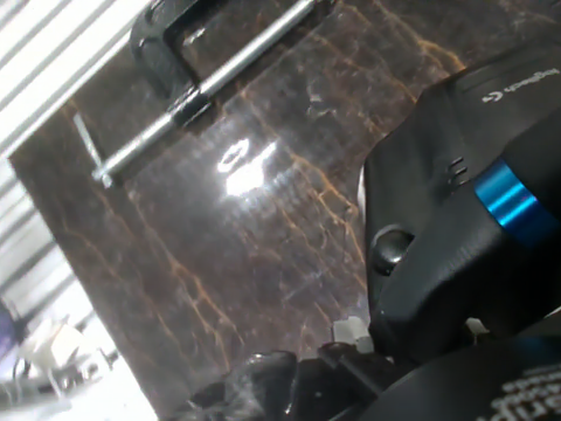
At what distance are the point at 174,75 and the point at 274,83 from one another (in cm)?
9.5

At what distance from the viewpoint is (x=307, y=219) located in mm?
451

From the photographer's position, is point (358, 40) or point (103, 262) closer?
point (358, 40)

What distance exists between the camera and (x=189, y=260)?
482 millimetres

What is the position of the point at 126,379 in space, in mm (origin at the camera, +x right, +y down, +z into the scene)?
(-137, 151, 482)

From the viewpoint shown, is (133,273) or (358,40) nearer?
(358,40)

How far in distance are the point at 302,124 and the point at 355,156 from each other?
0.192 feet

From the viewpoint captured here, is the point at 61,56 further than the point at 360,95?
Yes

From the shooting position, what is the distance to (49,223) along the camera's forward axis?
0.54 metres

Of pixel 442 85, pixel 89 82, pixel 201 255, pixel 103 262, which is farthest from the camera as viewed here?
pixel 89 82

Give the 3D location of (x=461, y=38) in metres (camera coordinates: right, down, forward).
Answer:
(0.150, -0.144, 0.435)

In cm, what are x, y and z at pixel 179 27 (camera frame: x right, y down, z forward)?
(-9.8, -17.9, 52.7)

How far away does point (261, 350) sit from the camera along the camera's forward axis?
1.452 feet

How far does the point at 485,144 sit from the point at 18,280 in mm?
465

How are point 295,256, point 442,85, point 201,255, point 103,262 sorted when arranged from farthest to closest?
point 103,262 > point 201,255 > point 295,256 > point 442,85

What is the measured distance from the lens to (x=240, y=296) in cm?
45.9

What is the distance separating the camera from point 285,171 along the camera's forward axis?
467 mm

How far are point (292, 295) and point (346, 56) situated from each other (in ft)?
0.70

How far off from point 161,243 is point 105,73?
0.20m

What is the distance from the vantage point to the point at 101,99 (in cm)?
55.2

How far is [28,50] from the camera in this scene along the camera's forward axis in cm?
59.9

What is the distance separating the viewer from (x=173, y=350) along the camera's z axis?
47.1 centimetres

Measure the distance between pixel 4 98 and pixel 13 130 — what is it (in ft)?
0.14
